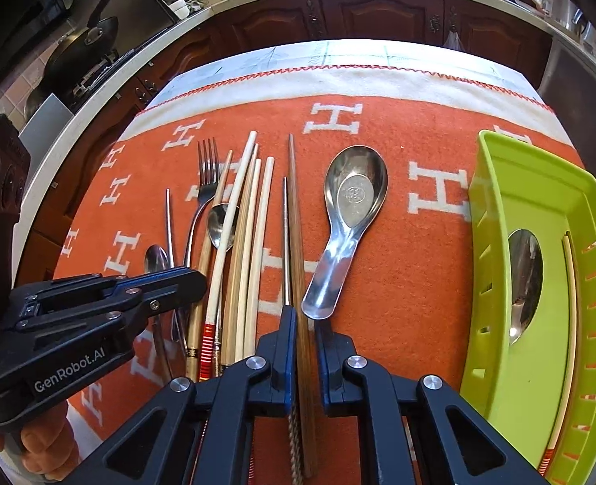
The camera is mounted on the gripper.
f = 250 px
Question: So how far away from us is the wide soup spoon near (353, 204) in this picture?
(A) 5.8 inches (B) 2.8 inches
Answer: (A)

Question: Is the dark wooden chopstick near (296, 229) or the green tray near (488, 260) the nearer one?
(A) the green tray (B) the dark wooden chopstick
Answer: (A)

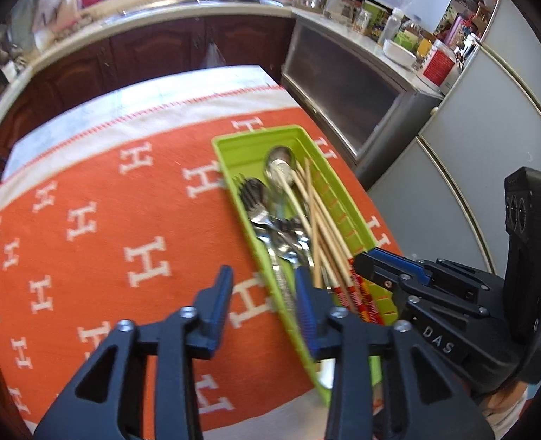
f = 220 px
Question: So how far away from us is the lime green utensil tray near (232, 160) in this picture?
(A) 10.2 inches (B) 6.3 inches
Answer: (A)

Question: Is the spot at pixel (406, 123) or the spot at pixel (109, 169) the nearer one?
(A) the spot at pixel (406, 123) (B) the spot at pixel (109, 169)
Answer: (B)

